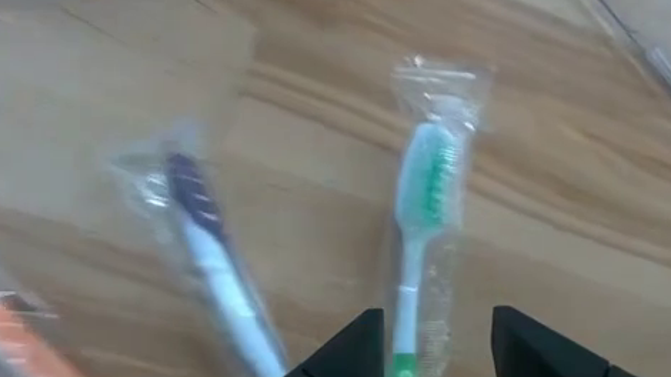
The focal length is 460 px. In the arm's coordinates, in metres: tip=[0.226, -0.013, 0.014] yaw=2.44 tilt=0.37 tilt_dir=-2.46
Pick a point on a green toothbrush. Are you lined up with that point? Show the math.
Green toothbrush: pixel (414, 296)
Spot straight below the gripper: (431, 307)
Error right in the picture: about -0.005 m
Error up in the picture: about 0.003 m
Picture right, in the arm's axes = (cos(yaw), sin(yaw)) = (cos(2.44), sin(2.44)) = (-0.764, 0.645)
Picture up, in the arm's axes = (-sin(yaw), cos(yaw)) = (-0.645, -0.764)
Move = error right * picture right + error up * picture up = -0.005 * (-0.764, 0.645) + 0.003 * (-0.645, -0.764) = (0.002, -0.006) m
Target = tip + move = (0.226, -0.013) + (0.002, -0.006) = (0.228, -0.019) m
Distance to move = sqrt(0.002^2 + (-0.006)^2) = 0.006 m
Lined up (within 0.02 m)? 0.006 < 0.02, so yes
